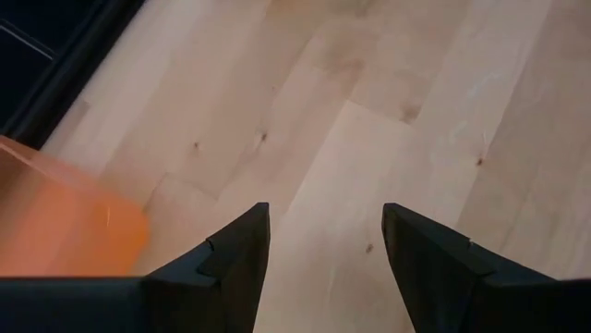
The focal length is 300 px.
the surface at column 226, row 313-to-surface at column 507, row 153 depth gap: 0.115 m
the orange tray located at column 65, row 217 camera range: 0.223 m
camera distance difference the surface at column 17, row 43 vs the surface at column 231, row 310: 0.196 m
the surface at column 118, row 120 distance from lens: 0.238 m
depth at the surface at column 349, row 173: 0.194 m
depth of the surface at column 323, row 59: 0.219 m
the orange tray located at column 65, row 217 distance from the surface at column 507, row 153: 0.309 m
